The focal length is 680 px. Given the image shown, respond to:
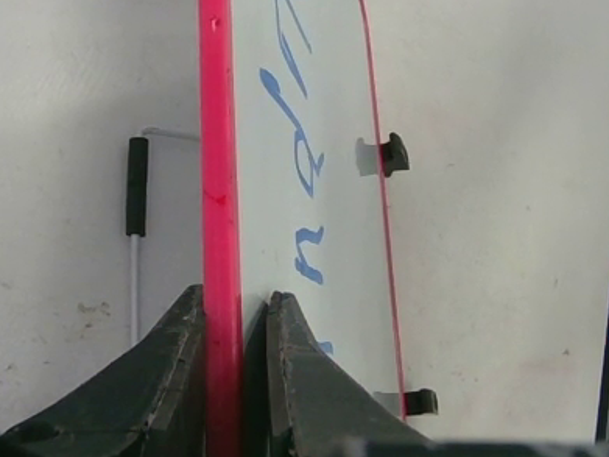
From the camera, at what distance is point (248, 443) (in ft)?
0.38

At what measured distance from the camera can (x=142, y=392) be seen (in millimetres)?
88

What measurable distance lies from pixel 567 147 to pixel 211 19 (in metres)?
0.47

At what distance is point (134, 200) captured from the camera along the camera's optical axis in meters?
0.35

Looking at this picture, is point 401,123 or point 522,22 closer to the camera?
point 401,123

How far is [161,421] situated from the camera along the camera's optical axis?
0.258ft

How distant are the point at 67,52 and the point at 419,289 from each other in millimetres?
253

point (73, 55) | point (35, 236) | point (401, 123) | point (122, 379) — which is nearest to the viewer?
point (122, 379)

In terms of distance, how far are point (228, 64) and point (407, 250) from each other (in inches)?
12.40

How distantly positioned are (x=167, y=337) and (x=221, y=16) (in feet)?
0.23

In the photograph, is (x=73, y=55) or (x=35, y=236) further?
(x=73, y=55)

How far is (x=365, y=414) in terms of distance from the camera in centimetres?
8.3

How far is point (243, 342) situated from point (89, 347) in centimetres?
21.9

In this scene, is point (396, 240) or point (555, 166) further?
point (555, 166)

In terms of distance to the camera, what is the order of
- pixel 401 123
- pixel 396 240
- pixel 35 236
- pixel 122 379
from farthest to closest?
pixel 401 123, pixel 396 240, pixel 35 236, pixel 122 379

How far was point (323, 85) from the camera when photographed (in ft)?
0.83

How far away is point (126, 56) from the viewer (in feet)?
1.22

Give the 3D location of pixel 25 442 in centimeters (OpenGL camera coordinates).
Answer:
(-2.8, -2.2, -6.7)

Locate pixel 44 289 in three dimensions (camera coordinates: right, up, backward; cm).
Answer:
(-12.5, -2.9, -31.6)

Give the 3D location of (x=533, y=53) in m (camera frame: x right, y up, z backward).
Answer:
(0.187, 0.144, -0.565)

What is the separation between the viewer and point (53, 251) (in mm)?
323

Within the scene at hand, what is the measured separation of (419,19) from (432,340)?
0.783 feet

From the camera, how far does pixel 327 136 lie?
0.824ft
